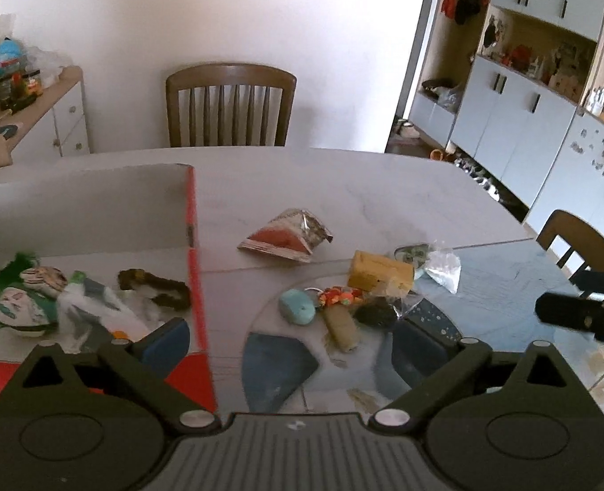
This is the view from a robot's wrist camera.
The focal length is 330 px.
Question: Using depth, how far is the spot at pixel (534, 358) from the spot at pixel (370, 291)?
A) 550 millimetres B) 290 millimetres C) 81 millimetres D) 153 millimetres
Answer: B)

Question: What's the camera's distance to the spot at pixel (405, 180)?
A) 886 millimetres B) 581 millimetres
Answer: B)

Question: How far does the spot at pixel (498, 141) lie from the point of view of this shot?
A) 2020 millimetres B) 2929 millimetres C) 4247 millimetres D) 6158 millimetres
Answer: A)

